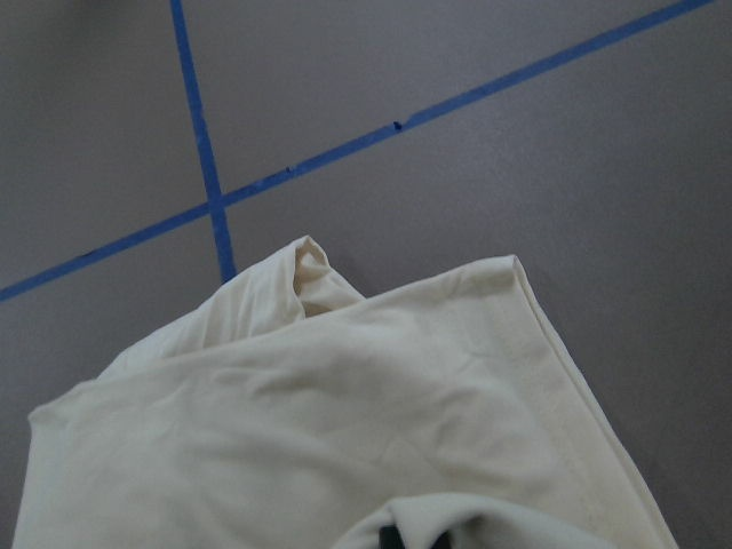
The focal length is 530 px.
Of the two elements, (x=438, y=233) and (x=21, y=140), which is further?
(x=21, y=140)

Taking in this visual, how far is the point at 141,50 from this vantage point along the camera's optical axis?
1.440 ft

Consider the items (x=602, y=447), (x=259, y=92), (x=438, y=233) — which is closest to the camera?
(x=602, y=447)

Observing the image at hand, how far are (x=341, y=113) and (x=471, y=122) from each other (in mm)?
87

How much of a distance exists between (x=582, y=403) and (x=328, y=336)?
12.1 cm

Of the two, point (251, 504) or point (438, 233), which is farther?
point (438, 233)

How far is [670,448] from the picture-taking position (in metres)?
0.218

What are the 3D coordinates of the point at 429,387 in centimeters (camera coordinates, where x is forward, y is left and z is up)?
(24.8, -2.9, -5.4)

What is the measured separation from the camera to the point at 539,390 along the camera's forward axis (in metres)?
0.239

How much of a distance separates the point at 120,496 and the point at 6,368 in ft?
0.435

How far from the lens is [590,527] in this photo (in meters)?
0.209

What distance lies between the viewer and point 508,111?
316mm

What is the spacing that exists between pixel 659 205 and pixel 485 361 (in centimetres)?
12.0

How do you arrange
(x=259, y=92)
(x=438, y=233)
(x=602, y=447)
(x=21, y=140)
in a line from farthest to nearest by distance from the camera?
(x=21, y=140)
(x=259, y=92)
(x=438, y=233)
(x=602, y=447)

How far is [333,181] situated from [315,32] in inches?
5.55

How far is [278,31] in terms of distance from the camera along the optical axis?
0.405m

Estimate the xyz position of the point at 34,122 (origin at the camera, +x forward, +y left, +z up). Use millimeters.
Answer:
(431, 272, 123)

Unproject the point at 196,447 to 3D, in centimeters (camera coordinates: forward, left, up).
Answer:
(25.8, 8.4, -8.6)

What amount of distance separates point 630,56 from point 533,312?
175 millimetres

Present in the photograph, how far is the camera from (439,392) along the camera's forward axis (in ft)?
0.807

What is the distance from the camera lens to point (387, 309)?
271mm

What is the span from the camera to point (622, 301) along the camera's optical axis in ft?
0.821

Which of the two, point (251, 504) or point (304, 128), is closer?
point (251, 504)
